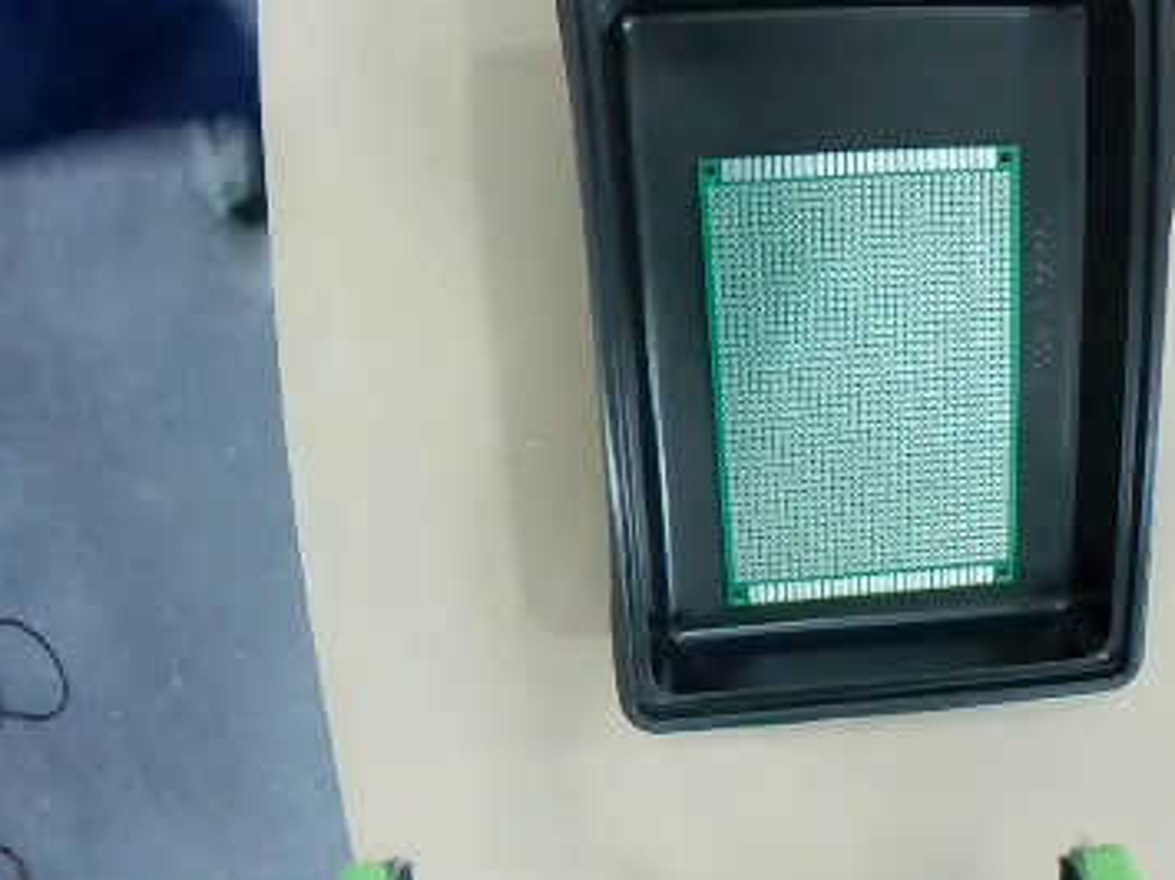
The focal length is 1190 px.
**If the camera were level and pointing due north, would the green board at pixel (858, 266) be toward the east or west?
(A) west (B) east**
B

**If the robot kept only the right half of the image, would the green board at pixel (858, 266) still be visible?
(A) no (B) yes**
B

